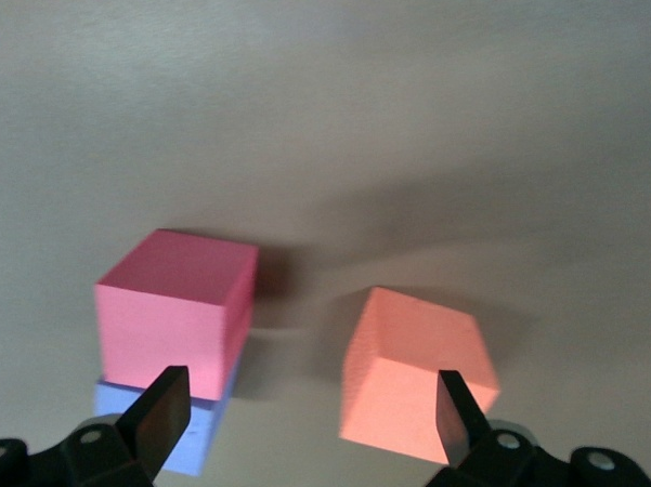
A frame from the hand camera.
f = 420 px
Along the gripper's pointing direction, how far is the fingertip plane from the sky-blue block at pixel (x=112, y=397), in cm? Reply in plain English.
Answer:
Along the gripper's pointing direction, the sky-blue block at pixel (x=112, y=397) lies ahead of the fingertips by 5.1 centimeters.
Where is the orange block at pixel (x=407, y=338) left-right relative to the gripper fingers, and how far, in cm? Reply in plain English.
Answer:
Seen from the wrist camera, the orange block at pixel (x=407, y=338) is offset from the fingertips by 4.4 centimeters right.
The sky-blue block at pixel (x=112, y=397) is the target. How far do I shift sideways and vertically to align, in cm? Reply in plain English.
Answer:
Centering the claw on the sky-blue block at pixel (x=112, y=397) means moving it 10.9 centimeters left and 2.9 centimeters down.
Teleop check — nudging the hand 10 centimeters forward, would it still be short of the orange block at pixel (x=407, y=338)? Return a boolean.
Answer:
False
Quick check: fingertips to the crimson foam cube at pixel (x=174, y=305), along the approach axis, how far, in cm? Reply in plain English.
Answer:
The fingertips would draw level with the crimson foam cube at pixel (x=174, y=305) after a forward move of 2.7 centimeters.
need to line the fingers up with the crimson foam cube at pixel (x=174, y=305), which way, left or right? Reply in plain English.
Answer:
To line up with the crimson foam cube at pixel (x=174, y=305), the gripper must shift left.
